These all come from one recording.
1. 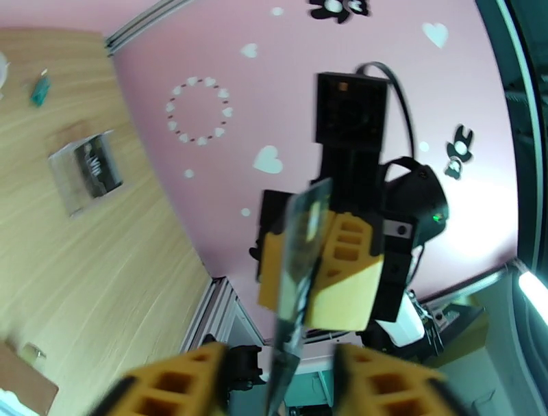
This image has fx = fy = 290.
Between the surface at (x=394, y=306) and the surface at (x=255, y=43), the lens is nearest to the surface at (x=394, y=306).
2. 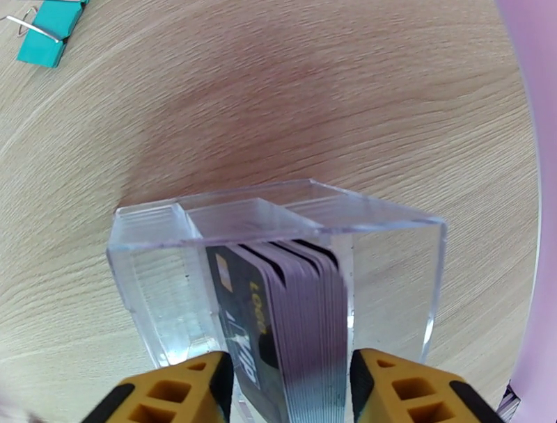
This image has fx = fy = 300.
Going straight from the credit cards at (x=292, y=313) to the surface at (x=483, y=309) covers 18.1 cm.
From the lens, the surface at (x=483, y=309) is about 17.3 cm away.
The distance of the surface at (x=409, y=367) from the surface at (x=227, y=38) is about 13.9 cm.
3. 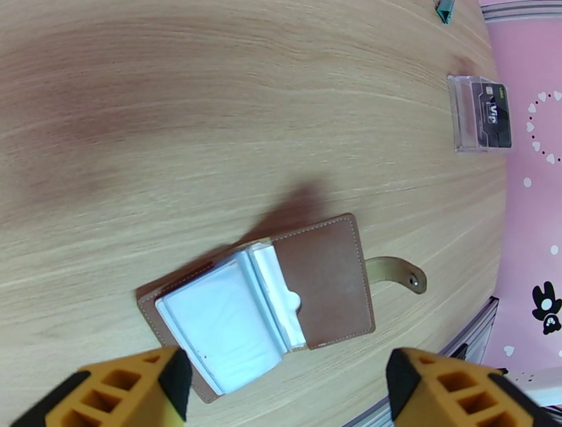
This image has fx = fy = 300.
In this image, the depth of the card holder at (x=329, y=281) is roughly 20.7 cm.
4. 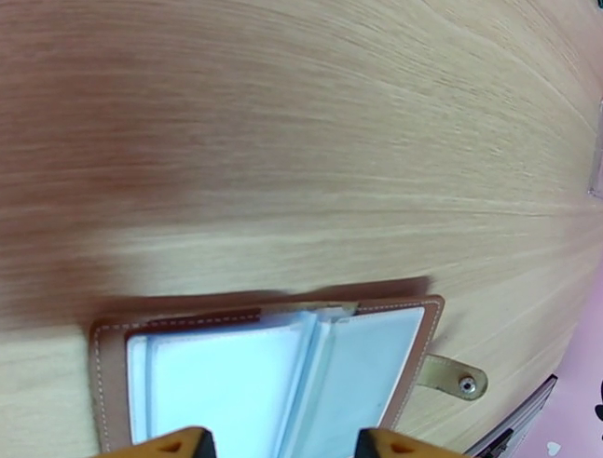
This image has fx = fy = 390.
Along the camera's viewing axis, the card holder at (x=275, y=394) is 13.7 cm out.
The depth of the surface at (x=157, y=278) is 11.0 cm.
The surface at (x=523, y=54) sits 18.0 cm from the camera.
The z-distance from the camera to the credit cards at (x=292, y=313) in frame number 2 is 7.5 cm.
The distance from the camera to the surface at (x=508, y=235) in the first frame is 68.3 cm.
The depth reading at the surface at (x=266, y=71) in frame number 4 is 10.8 cm.
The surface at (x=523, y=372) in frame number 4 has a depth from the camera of 38.0 cm.
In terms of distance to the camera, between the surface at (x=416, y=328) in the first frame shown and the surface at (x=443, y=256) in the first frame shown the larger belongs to the surface at (x=443, y=256) in the first frame shown.
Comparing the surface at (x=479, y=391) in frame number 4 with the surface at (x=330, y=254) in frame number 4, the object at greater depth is the surface at (x=479, y=391) in frame number 4.
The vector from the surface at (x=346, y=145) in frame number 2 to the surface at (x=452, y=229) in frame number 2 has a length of 8.2 cm.
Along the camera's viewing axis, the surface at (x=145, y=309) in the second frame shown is 13.3 cm out.
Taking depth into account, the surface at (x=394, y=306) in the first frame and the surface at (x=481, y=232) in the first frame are 75.2 cm apart.
